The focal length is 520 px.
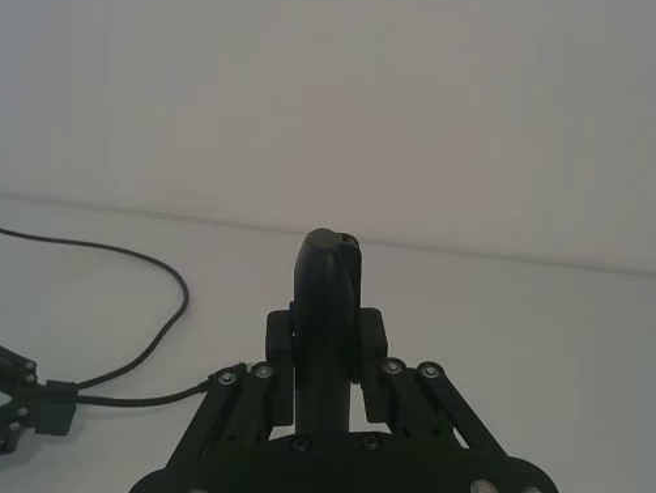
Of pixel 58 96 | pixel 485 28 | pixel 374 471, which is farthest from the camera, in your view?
pixel 58 96

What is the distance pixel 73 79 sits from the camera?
0.502 meters

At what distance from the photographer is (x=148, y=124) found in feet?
1.710

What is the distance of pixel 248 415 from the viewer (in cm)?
13.3

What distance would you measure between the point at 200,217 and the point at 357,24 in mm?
259

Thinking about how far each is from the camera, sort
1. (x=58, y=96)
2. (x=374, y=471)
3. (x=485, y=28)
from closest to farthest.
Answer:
1. (x=374, y=471)
2. (x=485, y=28)
3. (x=58, y=96)

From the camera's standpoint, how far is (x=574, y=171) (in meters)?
0.488

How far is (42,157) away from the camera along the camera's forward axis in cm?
55.3

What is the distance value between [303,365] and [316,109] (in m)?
0.370

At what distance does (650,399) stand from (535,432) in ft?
0.314

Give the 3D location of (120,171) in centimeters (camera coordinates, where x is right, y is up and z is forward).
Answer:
(-22.9, 8.2, 55.4)

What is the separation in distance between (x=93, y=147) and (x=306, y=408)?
48.1 centimetres

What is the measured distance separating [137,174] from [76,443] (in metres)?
0.324

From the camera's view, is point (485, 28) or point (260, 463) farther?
point (485, 28)

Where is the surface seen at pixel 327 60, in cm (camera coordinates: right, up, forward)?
(-0.1, 16.9, 46.2)

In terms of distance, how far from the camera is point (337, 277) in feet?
0.499

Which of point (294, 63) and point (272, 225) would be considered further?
point (272, 225)

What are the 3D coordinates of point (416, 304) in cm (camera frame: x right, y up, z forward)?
(7.3, -4.8, 43.6)

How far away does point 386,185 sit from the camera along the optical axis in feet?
1.717

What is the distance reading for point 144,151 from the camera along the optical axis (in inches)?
21.17

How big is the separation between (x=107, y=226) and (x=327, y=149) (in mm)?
236

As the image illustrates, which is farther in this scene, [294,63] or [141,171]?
[141,171]

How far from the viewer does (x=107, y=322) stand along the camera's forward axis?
1.291ft
